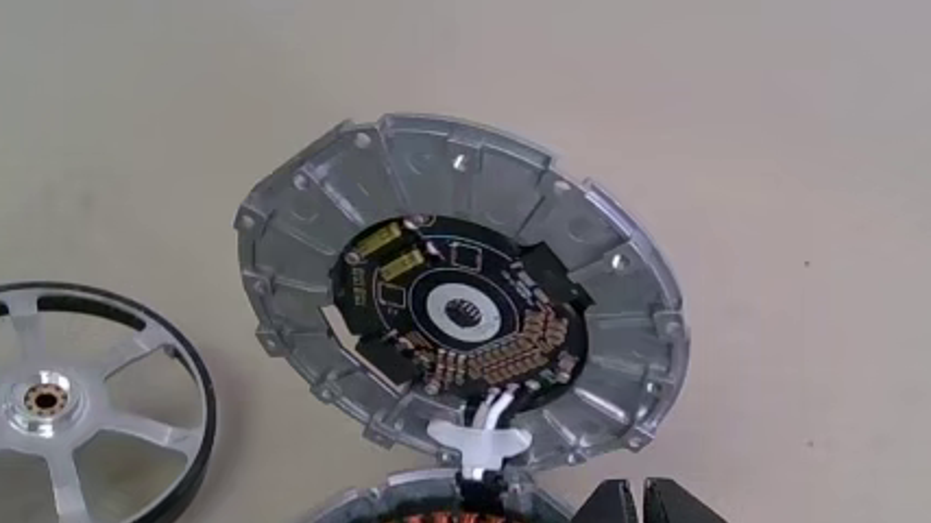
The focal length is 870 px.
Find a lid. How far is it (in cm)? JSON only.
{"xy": [461, 295], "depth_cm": 17.1}
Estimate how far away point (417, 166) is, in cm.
14.7
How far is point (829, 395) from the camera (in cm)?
25.8
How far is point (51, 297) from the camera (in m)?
0.239
